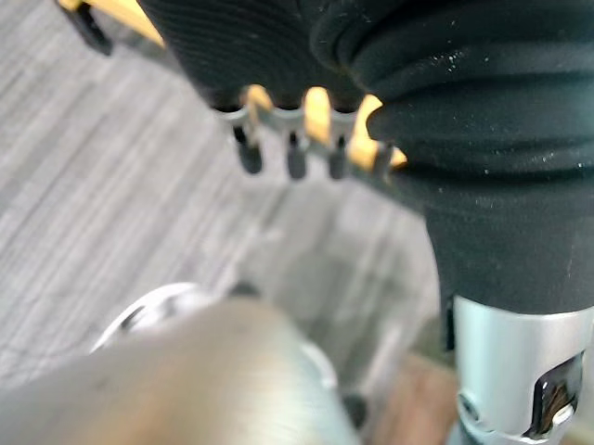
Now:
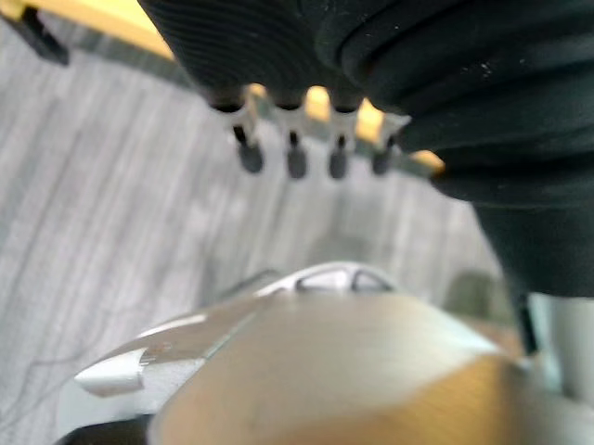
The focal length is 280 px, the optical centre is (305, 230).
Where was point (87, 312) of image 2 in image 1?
[70, 278]
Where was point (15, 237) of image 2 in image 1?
[23, 196]
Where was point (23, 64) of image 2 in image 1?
[71, 48]
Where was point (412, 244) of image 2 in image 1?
[393, 275]
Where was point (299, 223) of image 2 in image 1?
[286, 234]
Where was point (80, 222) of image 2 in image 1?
[85, 193]
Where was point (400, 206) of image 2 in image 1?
[387, 237]
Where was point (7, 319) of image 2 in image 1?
out of view
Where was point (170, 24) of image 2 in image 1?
on the gripper
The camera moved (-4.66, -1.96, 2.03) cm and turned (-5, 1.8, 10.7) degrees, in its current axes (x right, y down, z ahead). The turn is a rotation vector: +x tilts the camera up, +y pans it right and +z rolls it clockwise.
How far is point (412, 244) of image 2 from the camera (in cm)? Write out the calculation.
In image 1: (393, 275)
Lens distortion: small
Without the rotation = (393, 275) rotated by (5, -1.8, -10.7) degrees = (387, 234)
Parallax in x = 387 - 412 = -25 px
Pixels from centre = 387 - 305 = 82 px
Depth = (focal length * move right - pixels from centre * move ahead) / parallax = (280 * (-4.66) - 82 * 2.03) / (-25) = (-1304.8 - 166.46) / (-25) = -1471.26 / (-25) = 58.9 cm
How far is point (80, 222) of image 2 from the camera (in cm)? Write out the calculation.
In image 1: (85, 193)
Lens distortion: small
Without the rotation = (85, 193) rotated by (5, -1.8, -10.7) degrees = (63, 211)
Parallax in x = 63 - 80 = -17 px
Pixels from centre = 63 - 305 = -242 px
Depth = (focal length * move right - pixels from centre * move ahead) / parallax = (280 * (-4.66) - (-242) * 2.03) / (-17) = (-1304.8 - (-491.26)) / (-17) = -813.54 / (-17) = 47.9 cm
